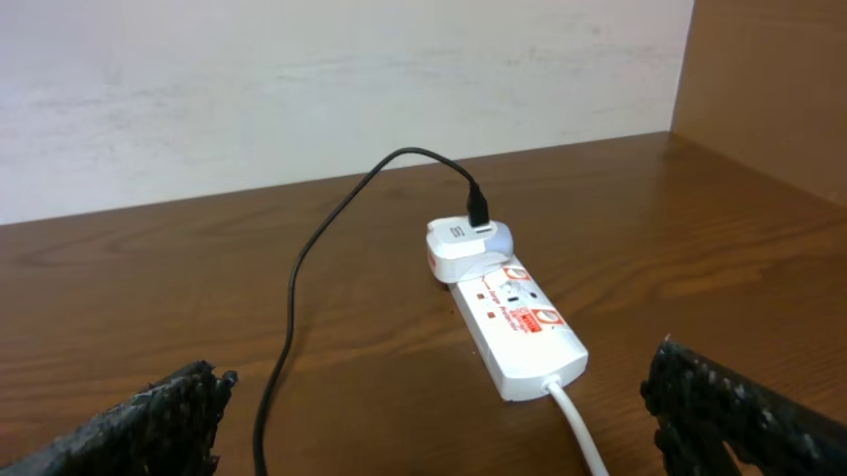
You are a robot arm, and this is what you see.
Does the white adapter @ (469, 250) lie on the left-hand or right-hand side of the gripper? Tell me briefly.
Right.
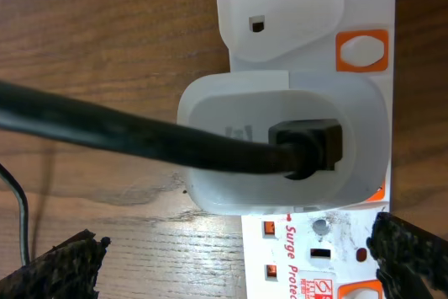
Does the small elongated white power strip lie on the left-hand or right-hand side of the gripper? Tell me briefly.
Right.
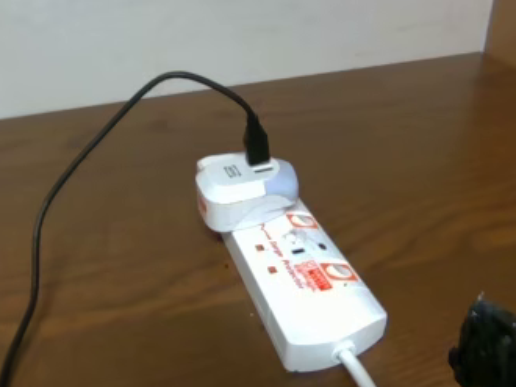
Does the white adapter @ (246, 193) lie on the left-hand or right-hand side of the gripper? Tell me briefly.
Right.
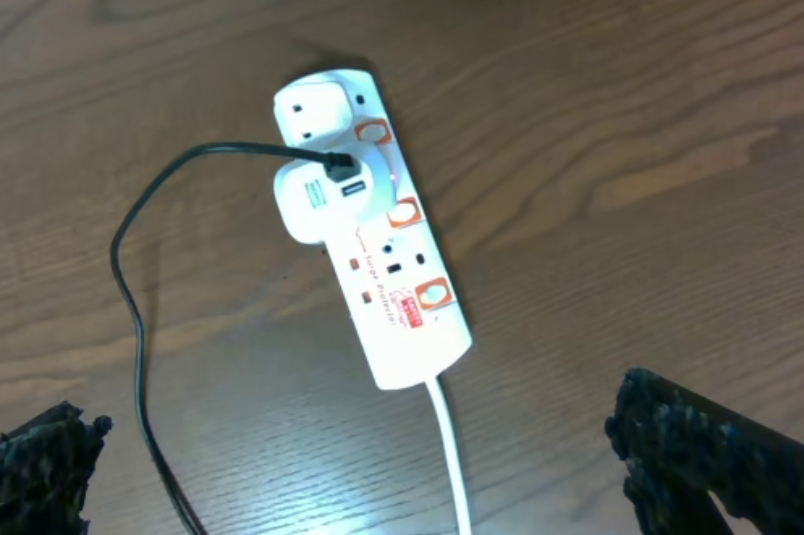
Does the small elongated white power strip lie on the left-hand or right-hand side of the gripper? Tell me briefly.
Right.
